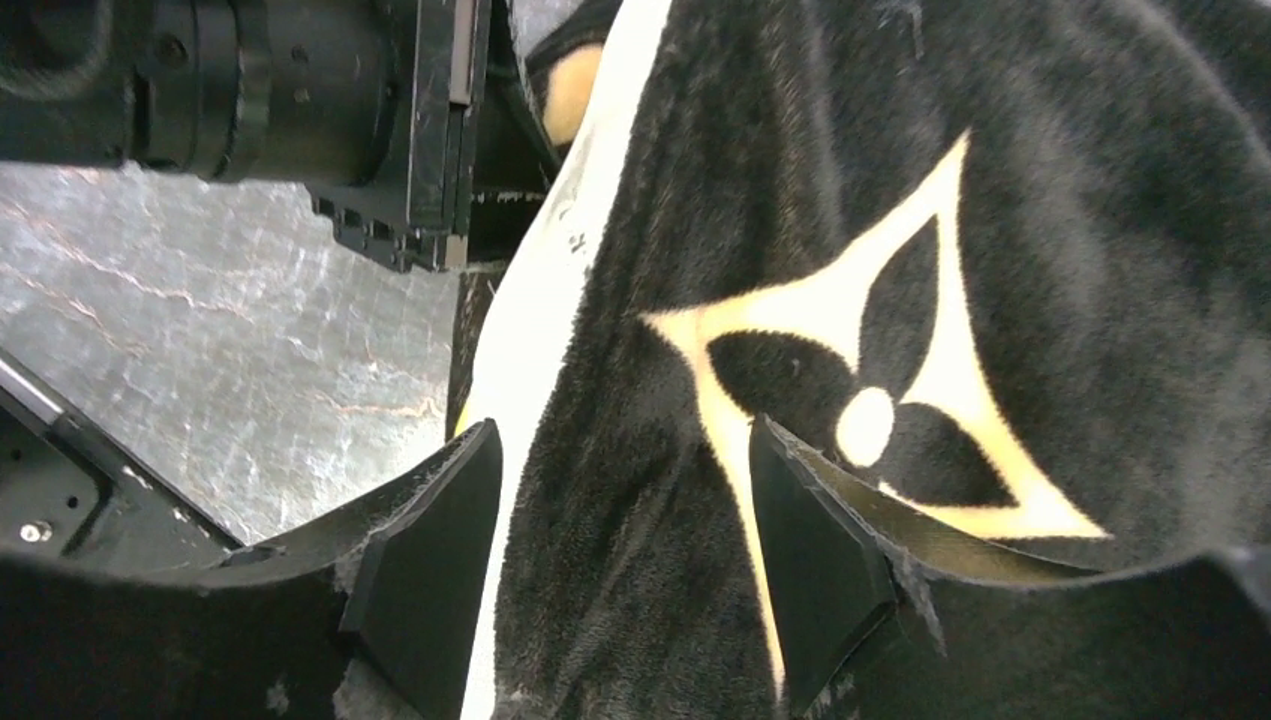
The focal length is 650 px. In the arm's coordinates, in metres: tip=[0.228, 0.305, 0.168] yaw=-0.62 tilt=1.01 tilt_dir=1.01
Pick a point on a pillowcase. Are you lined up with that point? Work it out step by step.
Pillowcase: pixel (930, 195)
Where the gripper would land, going straight down: (651, 436)
Error right in the image ≈ 0.098 m
Error up in the image ≈ 0.082 m
Image right, in the arm's axes = (cos(yaw), sin(yaw)) = (cos(-0.62), sin(-0.62)) = (0.814, -0.581)
Image up, in the arm's axes = (-sin(yaw), cos(yaw)) = (0.581, 0.814)
Move = error right × image right + error up × image up = 0.098 × (0.814, -0.581) + 0.082 × (0.581, 0.814) = (0.127, 0.010) m
Target = tip + move = (0.228, 0.305) + (0.127, 0.010) = (0.355, 0.315) m
Distance to move = √(0.127² + 0.010²) = 0.127 m
Lined up (within 0.02 m)? 0.127 ≥ 0.02, so no
